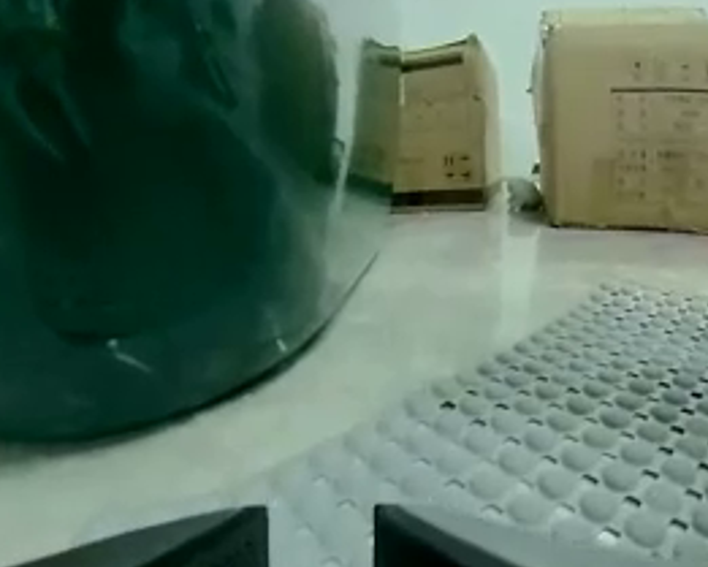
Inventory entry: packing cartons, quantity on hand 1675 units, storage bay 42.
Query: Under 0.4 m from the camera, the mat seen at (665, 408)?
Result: Yes.
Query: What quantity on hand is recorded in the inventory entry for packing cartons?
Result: The recorded quantity on hand is 1675 units.
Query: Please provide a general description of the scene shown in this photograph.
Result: The photograph presents a low view across a pale, glossy floor, with a large, shiny, dark green rounded object on the left and a light grey surface covered in rounded bumps on the right. Cardboard cartons stand in the background near a pale wall. The dark tips of a gripper are visible along the bottom edge.
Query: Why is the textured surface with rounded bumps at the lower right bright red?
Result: It is light grey, not red.
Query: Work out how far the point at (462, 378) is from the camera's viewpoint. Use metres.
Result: 0.324
